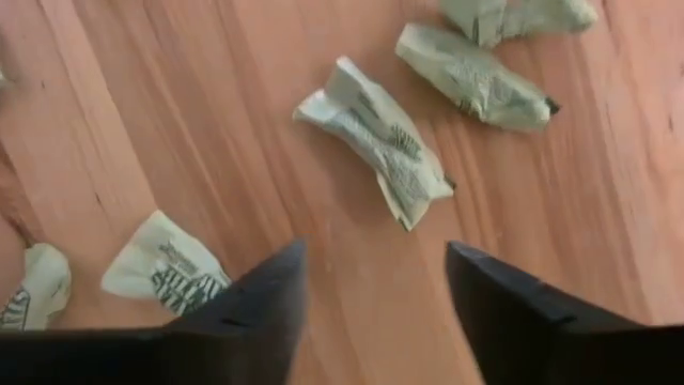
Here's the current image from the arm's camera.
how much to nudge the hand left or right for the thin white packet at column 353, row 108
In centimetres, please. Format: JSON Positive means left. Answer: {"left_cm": 0.9}
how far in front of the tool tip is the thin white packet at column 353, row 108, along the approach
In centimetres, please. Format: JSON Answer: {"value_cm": 3.2}
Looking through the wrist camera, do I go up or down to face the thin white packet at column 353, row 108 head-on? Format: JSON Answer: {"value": "up"}
